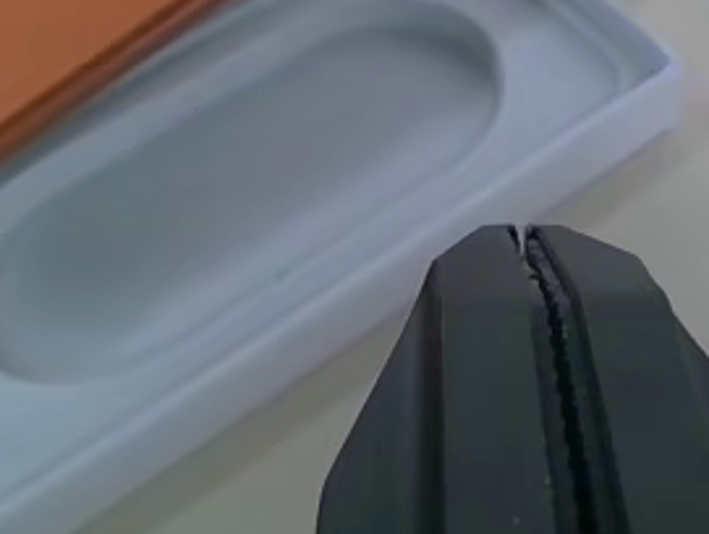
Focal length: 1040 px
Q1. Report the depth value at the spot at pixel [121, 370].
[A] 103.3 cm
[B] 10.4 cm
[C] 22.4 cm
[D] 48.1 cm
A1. [C] 22.4 cm

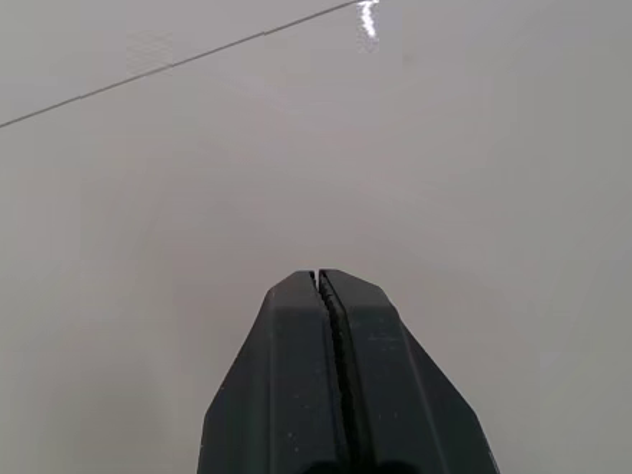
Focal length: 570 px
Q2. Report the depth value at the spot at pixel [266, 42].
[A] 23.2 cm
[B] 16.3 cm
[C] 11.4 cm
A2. [A] 23.2 cm

